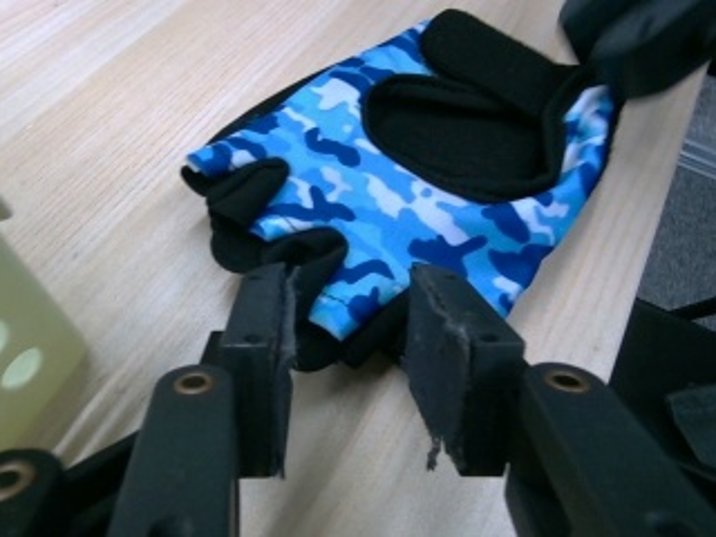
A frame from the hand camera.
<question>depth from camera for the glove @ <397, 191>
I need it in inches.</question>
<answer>5.3</answer>
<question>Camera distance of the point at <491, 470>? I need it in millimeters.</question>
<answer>75</answer>
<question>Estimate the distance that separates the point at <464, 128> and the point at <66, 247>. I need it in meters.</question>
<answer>0.123</answer>
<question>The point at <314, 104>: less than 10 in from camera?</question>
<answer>Yes</answer>
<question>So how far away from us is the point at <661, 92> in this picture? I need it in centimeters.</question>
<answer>13.6</answer>
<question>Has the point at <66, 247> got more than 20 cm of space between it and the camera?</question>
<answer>No</answer>
